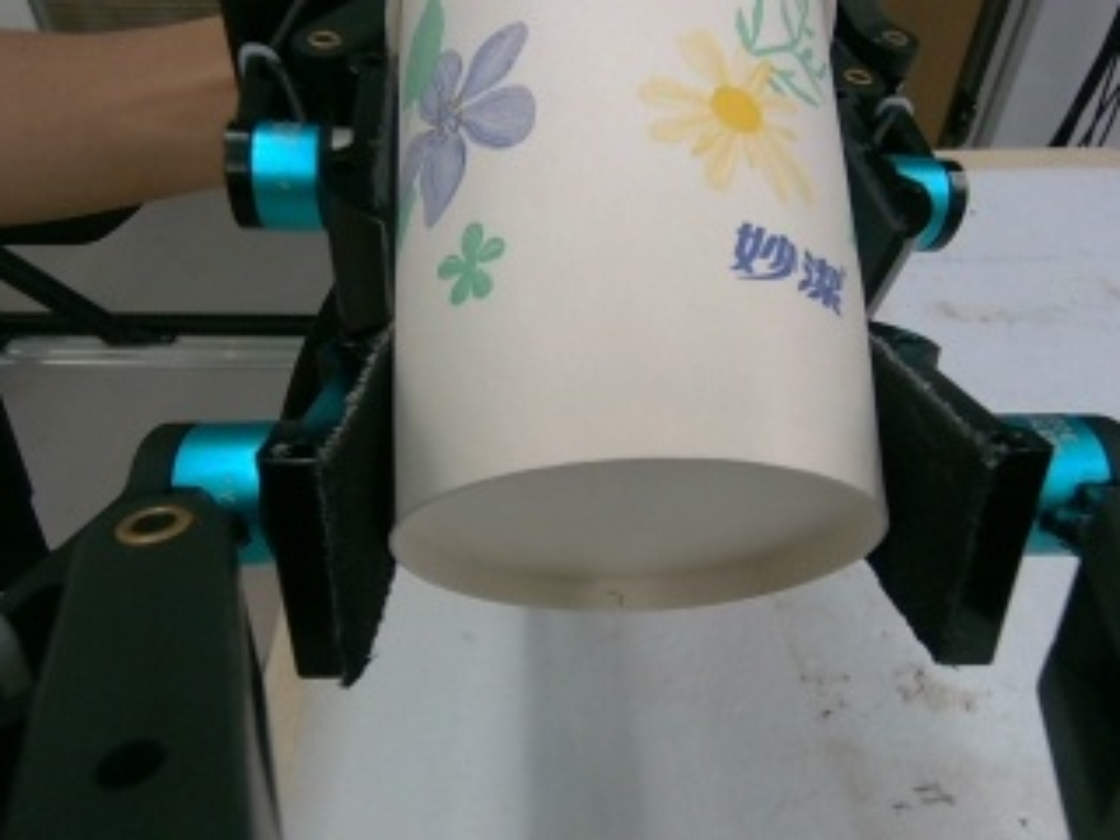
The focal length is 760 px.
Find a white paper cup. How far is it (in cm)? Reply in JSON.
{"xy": [638, 446], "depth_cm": 7.0}
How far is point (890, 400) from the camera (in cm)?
9.2
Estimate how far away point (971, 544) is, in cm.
8.0
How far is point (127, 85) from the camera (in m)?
0.285
